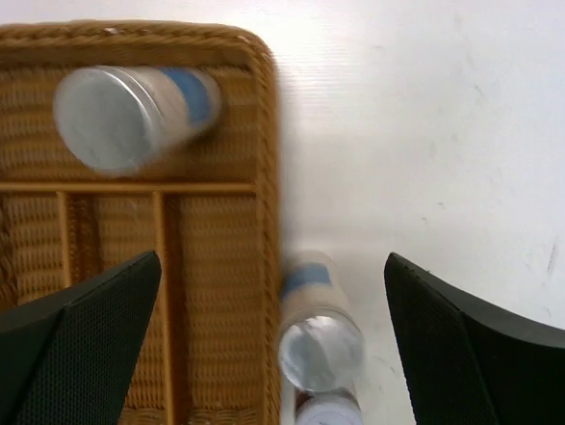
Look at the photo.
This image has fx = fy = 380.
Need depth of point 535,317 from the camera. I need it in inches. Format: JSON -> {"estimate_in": 15.6}
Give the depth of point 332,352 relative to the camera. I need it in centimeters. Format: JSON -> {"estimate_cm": 24.7}
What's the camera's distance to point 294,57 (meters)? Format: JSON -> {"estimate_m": 0.356}
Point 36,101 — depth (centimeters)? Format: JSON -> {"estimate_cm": 36.0}
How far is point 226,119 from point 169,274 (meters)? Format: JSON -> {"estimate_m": 0.155}
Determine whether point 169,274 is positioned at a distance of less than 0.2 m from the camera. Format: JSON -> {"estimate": false}
